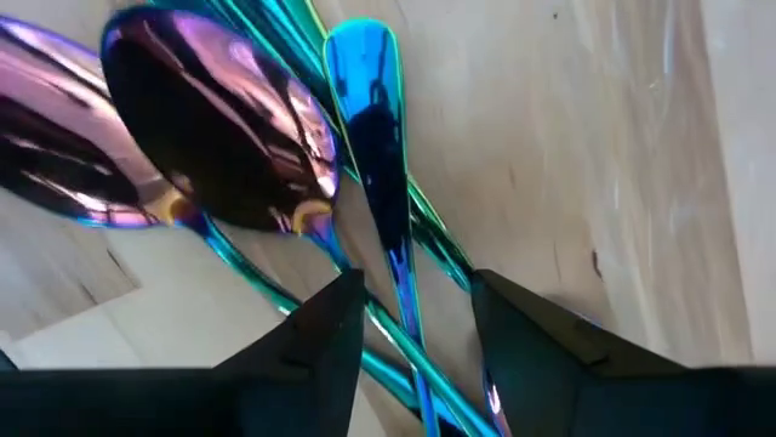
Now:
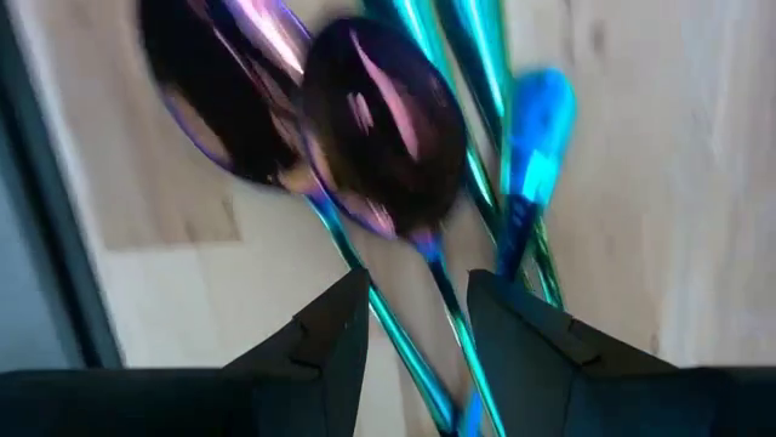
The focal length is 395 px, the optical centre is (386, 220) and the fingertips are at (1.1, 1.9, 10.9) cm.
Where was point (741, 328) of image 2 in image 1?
[677, 222]
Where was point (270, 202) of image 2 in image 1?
[156, 241]
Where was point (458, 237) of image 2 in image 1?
[352, 213]
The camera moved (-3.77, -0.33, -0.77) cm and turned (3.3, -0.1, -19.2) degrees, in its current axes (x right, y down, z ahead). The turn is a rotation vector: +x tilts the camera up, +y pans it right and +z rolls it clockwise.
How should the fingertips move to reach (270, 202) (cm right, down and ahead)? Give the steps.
Match in image 1: (156, 241)
Lens distortion: small
Corrected for the turn = (156, 241) rotated by (-3.3, 0.1, 19.2) degrees = (159, 187)
Disparity in x = 159 - 270 = -111 px
Pixels from centre = 159 - 386 = -227 px
Depth = (focal length * move right - pixels from centre * move ahead) / disparity = (395 * (-3.77) - (-227) * (-0.77)) / (-111) = (-1489.15 - 174.79) / (-111) = -1663.94 / (-111) = 15.0 cm
Right of the camera = (x - centre x) * depth / focal length = (270 - 386) * 15.0 / 395 = -4.4 cm
Down from the camera = (y - centre y) * depth / focal length = (202 - 220) * 15.0 / 395 = -0.7 cm
Offset = (right, down, depth) - fingertips = (-4.4, -0.7, 15.0) - (1.1, 1.9, 10.9) = (-5.5, -2.6, 4.1) cm
Between the fingers? no
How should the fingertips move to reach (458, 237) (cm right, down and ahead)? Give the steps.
Match in image 1: (352, 213)
Lens distortion: small
Corrected for the turn = (352, 213) rotated by (-3.3, 0.1, 19.2) degrees = (353, 225)
Disparity in x = 353 - 458 = -105 px
Pixels from centre = 353 - 386 = -33 px
Depth = (focal length * move right - pixels from centre * move ahead) / disparity = (395 * (-3.77) - (-33) * (-0.77)) / (-105) = (-1489.15 - 25.41) / (-105) = -1514.56 / (-105) = 14.4 cm
Right of the camera = (x - centre x) * depth / focal length = (458 - 386) * 14.4 / 395 = 2.6 cm
Down from the camera = (y - centre y) * depth / focal length = (237 - 220) * 14.4 / 395 = 0.6 cm
Offset = (right, down, depth) - fingertips = (2.6, 0.6, 14.4) - (1.1, 1.9, 10.9) = (1.5, -1.3, 3.5) cm
Between the fingers? no
